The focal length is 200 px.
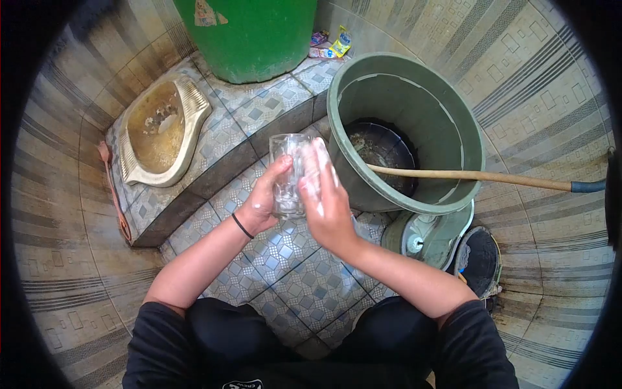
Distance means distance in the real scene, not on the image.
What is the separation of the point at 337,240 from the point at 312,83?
542 mm

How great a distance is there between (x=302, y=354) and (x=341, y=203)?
2.163ft

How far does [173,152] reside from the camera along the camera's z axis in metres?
0.560

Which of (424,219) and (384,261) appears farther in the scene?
(424,219)

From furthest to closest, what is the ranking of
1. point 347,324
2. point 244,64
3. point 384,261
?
point 347,324
point 244,64
point 384,261

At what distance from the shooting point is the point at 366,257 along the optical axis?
11.07 inches

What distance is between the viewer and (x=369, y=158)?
72.0 centimetres

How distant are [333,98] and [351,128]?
1.374ft

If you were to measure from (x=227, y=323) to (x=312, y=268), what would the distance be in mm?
427

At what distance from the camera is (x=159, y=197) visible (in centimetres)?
49.1

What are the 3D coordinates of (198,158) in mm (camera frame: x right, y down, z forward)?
(-357, -129, 522)

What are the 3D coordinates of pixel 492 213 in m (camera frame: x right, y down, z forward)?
(0.641, 0.045, 0.511)

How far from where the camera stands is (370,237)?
27.42 inches

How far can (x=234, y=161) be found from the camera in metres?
0.602

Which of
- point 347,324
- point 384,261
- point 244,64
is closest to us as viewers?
point 384,261

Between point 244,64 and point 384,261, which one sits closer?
point 384,261

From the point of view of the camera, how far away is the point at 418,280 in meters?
0.256

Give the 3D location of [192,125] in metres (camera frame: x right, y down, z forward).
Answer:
(-0.377, -0.229, 0.488)

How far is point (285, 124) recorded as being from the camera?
24.15 inches

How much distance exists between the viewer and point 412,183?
66.1 cm

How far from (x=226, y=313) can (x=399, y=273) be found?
298mm

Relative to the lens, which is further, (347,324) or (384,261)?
(347,324)

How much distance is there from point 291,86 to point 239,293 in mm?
742
